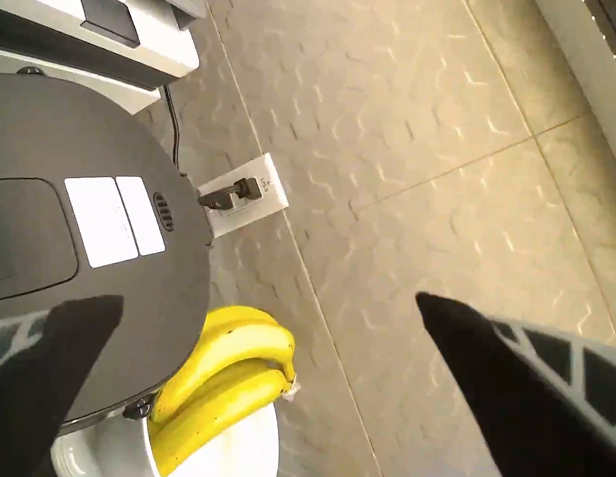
closer: the surface at [317, 142] or the surface at [570, 270]: surface at [570, 270]
closer: the surface at [1, 269] or the surface at [188, 173]: surface at [1, 269]
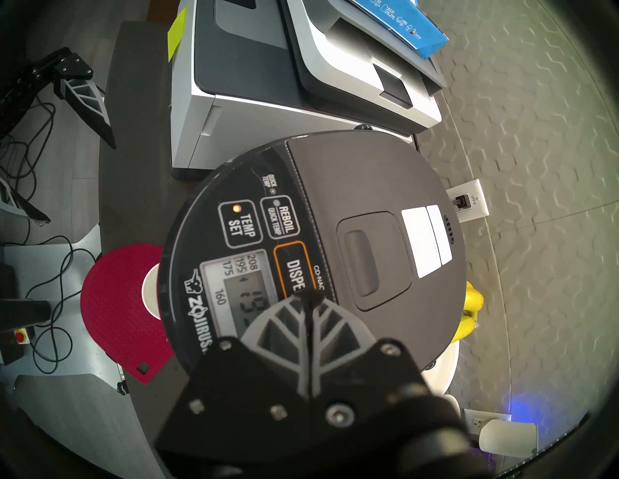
closer: the button located at [292, 267] or the surface at [346, 49]: button located at [292, 267]
closer: the surface at [400, 79] or the surface at [347, 154]: surface at [347, 154]
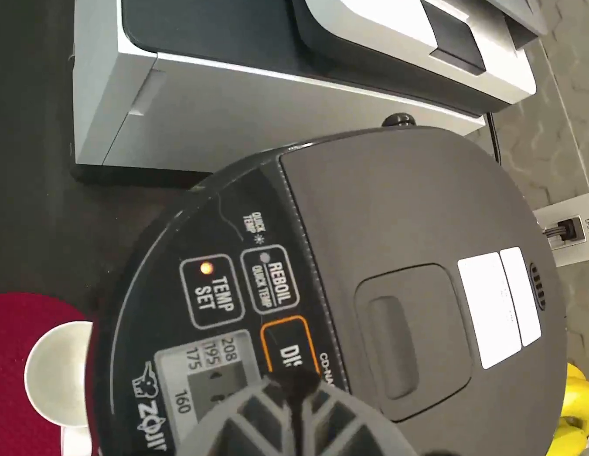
closer: the button located at [287, 355] or the surface at [513, 359]: button located at [287, 355]
closer: the surface at [138, 103] or the surface at [569, 360]: surface at [138, 103]
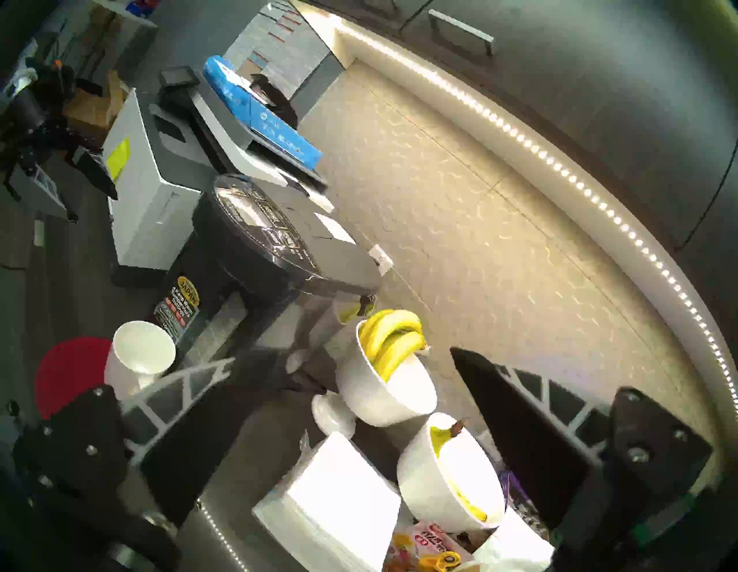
closer: the white cup located at [139, 351] or the surface at [411, 520]: white cup located at [139, 351]
